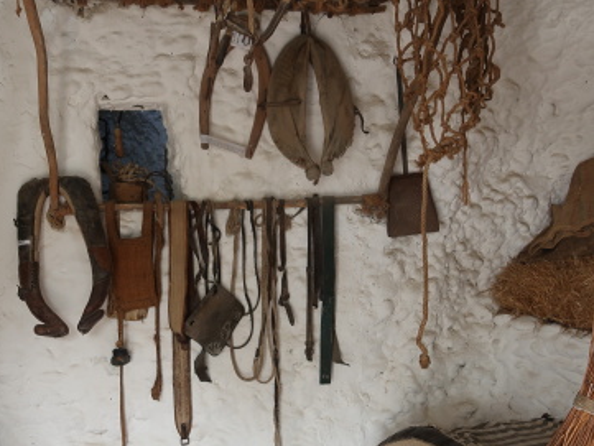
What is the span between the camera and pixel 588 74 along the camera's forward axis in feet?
11.3

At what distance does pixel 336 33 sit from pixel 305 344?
1.29 m

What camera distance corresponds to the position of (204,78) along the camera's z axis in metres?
3.20

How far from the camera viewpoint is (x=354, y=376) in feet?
11.4

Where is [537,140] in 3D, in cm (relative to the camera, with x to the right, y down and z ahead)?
(101, -35, 355)

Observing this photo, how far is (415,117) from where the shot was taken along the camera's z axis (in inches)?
128

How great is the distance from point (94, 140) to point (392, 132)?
4.00 feet

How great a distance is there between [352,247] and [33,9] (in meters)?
1.56

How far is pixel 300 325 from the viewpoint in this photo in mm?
3432

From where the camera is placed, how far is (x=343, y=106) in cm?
329

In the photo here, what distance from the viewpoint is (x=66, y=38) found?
315 centimetres

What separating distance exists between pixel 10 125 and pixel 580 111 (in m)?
2.33

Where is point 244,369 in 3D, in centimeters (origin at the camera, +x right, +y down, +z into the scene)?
(-22, 62, 341)

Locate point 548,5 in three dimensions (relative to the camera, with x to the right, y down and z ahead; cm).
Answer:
(100, -86, 336)

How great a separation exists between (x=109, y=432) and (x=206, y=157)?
4.00ft

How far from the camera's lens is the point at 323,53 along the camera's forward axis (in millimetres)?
3272

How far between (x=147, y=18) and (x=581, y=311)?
2.05 meters

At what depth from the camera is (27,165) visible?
3.17 m
